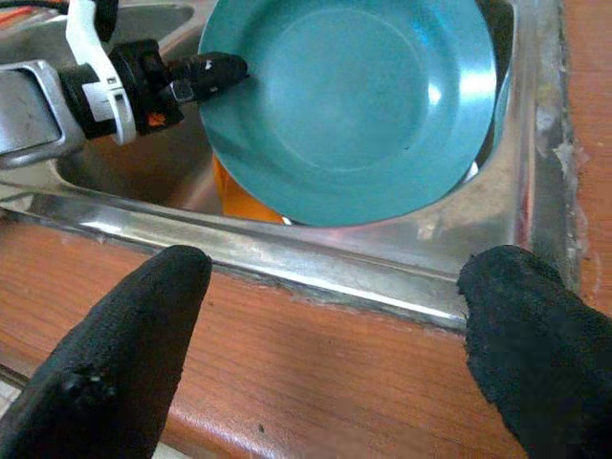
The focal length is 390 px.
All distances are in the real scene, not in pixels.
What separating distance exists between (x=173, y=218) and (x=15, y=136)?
12.0 cm

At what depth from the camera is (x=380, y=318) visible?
0.144 m

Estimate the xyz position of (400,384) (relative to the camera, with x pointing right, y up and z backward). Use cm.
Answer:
(3.2, -5.3, -12.7)

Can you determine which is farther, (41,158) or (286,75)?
(286,75)

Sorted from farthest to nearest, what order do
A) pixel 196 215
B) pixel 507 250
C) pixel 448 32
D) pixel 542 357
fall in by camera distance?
pixel 448 32 > pixel 196 215 > pixel 507 250 > pixel 542 357

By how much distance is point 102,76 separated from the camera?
25.3 centimetres

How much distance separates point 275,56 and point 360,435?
0.281 metres

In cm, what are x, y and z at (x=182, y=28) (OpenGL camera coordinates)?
(-14.8, 23.7, -46.1)

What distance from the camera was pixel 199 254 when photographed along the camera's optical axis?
0.100 m

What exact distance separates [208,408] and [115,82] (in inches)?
8.64

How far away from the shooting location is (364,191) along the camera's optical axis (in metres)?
0.286

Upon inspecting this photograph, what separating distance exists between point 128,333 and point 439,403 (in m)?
0.099

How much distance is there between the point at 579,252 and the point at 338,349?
0.327 feet

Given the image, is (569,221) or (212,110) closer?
(569,221)

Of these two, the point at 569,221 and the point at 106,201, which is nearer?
the point at 569,221

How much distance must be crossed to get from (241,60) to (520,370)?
0.285 metres

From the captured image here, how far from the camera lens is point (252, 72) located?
31.1 centimetres

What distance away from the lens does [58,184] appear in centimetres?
25.3

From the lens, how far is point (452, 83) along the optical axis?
29.0cm

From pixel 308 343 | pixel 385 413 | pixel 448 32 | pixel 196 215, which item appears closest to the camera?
pixel 385 413

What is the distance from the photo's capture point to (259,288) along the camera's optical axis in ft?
0.540

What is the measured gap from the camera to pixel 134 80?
0.850 ft

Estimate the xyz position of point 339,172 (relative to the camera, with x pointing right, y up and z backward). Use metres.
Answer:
(0.027, 0.041, -0.300)
